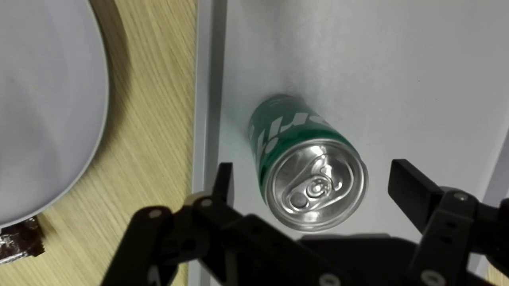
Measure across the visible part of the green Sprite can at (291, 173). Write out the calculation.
Actual size ≈ 5.3 cm
Endpoints: (265, 203), (333, 128)
Size in pixels = √((333 − 265)² + (203 − 128)²) = 101 px
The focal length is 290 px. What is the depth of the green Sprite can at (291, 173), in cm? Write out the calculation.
Depth = focal length × actual size / size in pixels = 290 × 5.3 / 101 = 15.2 cm
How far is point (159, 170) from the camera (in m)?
0.252
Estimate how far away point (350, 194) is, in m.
0.152
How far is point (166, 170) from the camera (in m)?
0.253
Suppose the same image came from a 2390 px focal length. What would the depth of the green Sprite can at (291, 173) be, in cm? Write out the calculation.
Depth = focal length × actual size / size in pixels = 2390 × 5.3 / 101 = 125.4 cm
